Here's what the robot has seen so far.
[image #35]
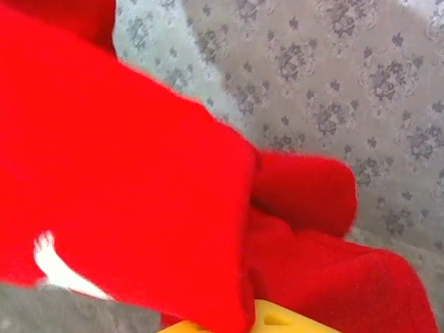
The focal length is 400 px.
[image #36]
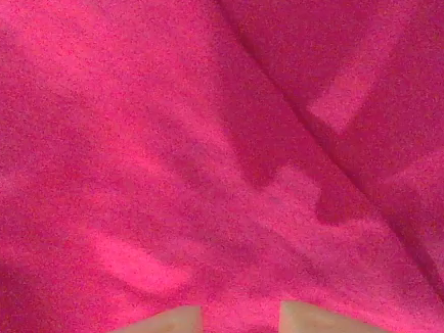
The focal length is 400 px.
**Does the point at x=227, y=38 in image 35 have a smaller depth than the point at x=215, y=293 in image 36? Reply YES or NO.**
NO

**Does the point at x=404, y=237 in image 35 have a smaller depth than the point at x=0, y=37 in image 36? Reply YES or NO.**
NO

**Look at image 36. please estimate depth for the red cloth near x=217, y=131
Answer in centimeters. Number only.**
10

